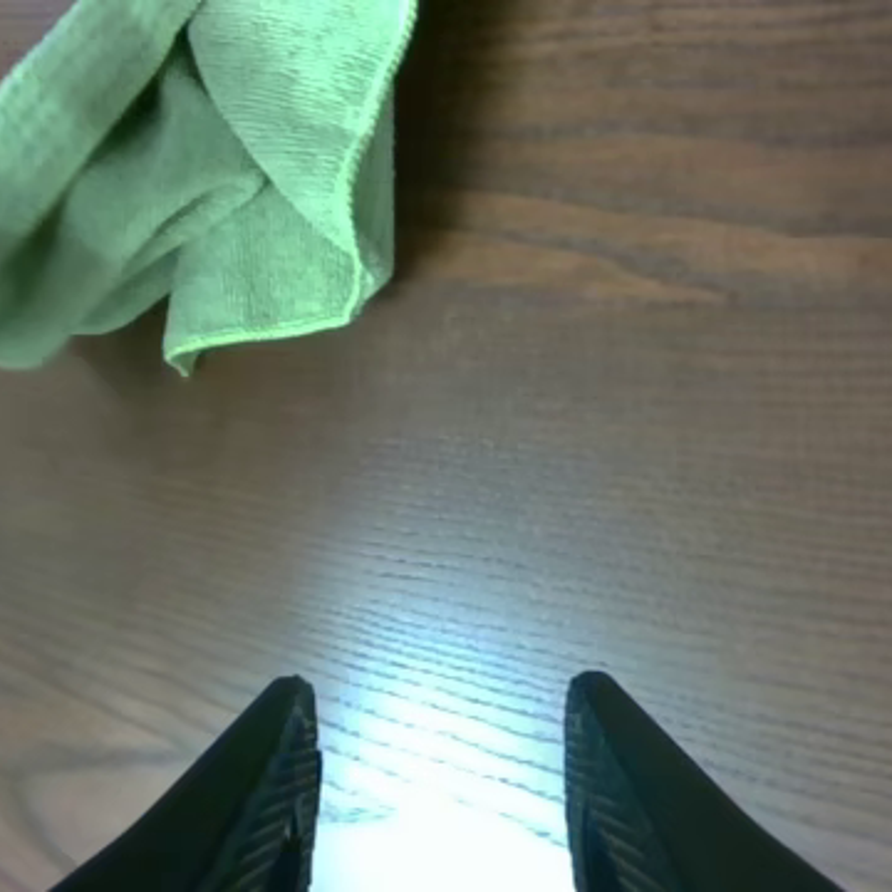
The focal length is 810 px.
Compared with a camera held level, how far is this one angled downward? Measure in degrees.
69
